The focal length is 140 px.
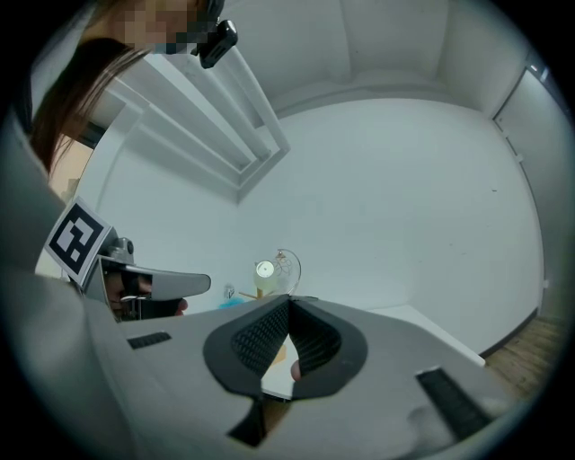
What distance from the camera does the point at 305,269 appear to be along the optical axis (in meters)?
0.838

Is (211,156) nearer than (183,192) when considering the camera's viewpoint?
No

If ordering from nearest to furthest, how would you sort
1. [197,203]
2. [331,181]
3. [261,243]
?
[197,203] < [331,181] < [261,243]

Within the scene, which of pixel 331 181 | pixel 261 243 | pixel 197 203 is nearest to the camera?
pixel 197 203

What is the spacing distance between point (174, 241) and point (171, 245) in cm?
3.3

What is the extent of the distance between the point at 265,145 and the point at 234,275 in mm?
1080

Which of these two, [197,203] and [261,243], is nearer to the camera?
[197,203]

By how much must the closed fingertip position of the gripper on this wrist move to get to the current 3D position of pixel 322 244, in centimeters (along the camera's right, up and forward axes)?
(22.0, -6.8, 72.7)

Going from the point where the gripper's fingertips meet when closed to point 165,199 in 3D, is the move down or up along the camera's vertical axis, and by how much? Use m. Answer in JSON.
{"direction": "up", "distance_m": 0.198}

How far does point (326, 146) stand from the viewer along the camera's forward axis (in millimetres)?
964

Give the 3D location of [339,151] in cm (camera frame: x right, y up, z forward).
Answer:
(38.7, 56.6, 92.0)

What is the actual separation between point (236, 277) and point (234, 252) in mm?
195

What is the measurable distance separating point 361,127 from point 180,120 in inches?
53.83

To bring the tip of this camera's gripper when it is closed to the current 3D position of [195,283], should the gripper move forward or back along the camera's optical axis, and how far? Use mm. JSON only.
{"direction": "forward", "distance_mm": 38}

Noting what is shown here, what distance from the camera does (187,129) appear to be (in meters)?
0.691

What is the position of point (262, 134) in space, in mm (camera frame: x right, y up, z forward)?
(-268, 960, 1251)

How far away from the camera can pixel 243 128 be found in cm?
82.8

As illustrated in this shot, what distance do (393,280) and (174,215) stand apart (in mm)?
1305

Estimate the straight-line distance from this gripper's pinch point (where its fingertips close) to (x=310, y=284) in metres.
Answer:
0.782

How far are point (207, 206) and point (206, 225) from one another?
14.3cm

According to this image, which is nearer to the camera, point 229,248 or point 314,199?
point 314,199

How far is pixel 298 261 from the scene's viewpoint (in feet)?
2.796

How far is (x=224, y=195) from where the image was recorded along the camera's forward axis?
1.023m

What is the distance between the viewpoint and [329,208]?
86.3cm

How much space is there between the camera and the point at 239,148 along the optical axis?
103.6 centimetres

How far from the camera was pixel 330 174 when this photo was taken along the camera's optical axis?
90.7cm

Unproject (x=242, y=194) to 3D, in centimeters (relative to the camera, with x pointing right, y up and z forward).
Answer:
(-41.2, 27.8, 115.6)
